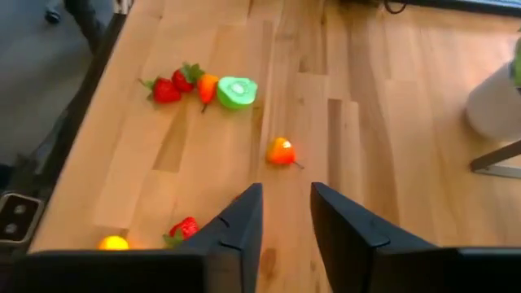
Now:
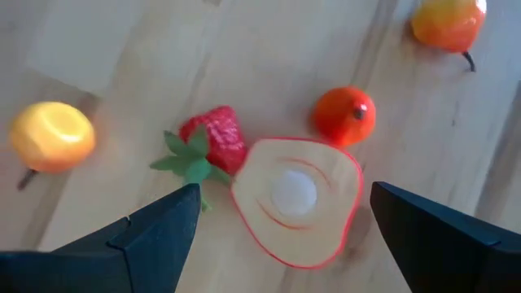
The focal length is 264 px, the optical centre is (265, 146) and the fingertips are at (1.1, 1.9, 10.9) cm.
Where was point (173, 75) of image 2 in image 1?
[162, 209]
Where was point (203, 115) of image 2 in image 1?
[179, 223]
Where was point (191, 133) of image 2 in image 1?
[175, 232]
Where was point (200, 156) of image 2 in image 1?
[180, 241]
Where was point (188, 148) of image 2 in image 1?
[174, 239]
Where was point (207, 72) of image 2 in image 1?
[177, 204]
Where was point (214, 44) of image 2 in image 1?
[179, 190]
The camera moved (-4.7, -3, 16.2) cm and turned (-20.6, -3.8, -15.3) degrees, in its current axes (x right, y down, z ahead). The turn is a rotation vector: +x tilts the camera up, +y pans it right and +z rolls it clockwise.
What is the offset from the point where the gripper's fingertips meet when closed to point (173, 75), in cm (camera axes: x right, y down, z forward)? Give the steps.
In image 1: (162, 209)
Lens distortion: small
Corrected for the turn = (162, 209) rotated by (20.6, 3.8, 15.3) degrees = (182, 87)
Disparity in y = 87 - 75 = 12 px
Pixels from centre = 87 - 146 = -59 px
Depth = (focal length * move down - pixels from centre * move ahead) / disparity = (264 * (-3) - (-59) * 16.2) / 12 = (-792 - (-955.8)) / 12 = 163.8 / 12 = 13.7 cm
Right of the camera = (x - centre x) * depth / focal length = (173 - 265) * 13.7 / 264 = -4.8 cm
Down from the camera = (y - centre y) * depth / focal length = (75 - 146) * 13.7 / 264 = -3.7 cm
From the fingertips = (right, down, depth) - fingertips = (-4.8, -3.7, 13.7) - (1.1, 1.9, 10.9) = (-5.9, -5.6, 2.8) cm
Between the fingers? no
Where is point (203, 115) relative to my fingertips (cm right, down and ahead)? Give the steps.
In image 1: (179, 223)
Lens distortion: small, but the point shifts too little to triangulate reliably
Estimated depth: about 11.9 cm
Right of the camera = (x - centre x) * depth / focal length = (203 - 265) * 11.9 / 264 = -2.8 cm
Down from the camera = (y - centre y) * depth / focal length = (115 - 146) * 11.9 / 264 = -1.4 cm
From the fingertips = (right, down, depth) - fingertips = (-2.8, -1.4, 11.9) - (1.1, 1.9, 10.9) = (-3.9, -3.3, 1.0) cm
Between the fingers? no
